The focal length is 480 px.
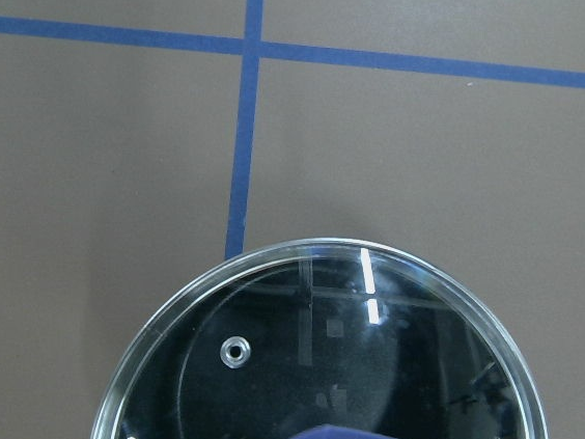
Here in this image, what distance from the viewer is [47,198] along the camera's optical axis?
0.907ft

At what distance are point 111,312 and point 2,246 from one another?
71 mm

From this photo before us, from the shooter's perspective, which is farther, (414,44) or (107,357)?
(414,44)

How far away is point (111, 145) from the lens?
28.0 cm

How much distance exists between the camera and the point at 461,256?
0.925 ft

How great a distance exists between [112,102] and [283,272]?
0.146m

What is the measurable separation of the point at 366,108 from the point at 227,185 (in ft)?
0.310

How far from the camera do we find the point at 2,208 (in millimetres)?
275

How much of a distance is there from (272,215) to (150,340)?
0.098 meters

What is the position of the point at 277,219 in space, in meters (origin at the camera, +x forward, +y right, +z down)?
(0.280, -0.009, 0.000)

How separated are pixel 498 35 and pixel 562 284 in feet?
0.514

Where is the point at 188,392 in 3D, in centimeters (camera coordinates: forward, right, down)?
(23.7, -5.1, 8.5)

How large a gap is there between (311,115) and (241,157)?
1.91 inches

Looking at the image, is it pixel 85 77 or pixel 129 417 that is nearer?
pixel 129 417

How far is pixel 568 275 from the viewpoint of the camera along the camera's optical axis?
0.930ft

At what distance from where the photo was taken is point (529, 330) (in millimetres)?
280

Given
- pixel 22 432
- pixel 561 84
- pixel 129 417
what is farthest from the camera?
pixel 561 84

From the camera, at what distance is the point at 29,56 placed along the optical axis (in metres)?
0.283

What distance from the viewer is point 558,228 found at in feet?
0.937

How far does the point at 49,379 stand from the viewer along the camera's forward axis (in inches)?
10.54

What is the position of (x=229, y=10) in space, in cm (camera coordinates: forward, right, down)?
(29.0, -3.7, -12.5)

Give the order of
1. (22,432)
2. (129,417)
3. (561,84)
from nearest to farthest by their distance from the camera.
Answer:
(129,417) → (22,432) → (561,84)

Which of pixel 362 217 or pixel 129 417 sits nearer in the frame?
pixel 129 417
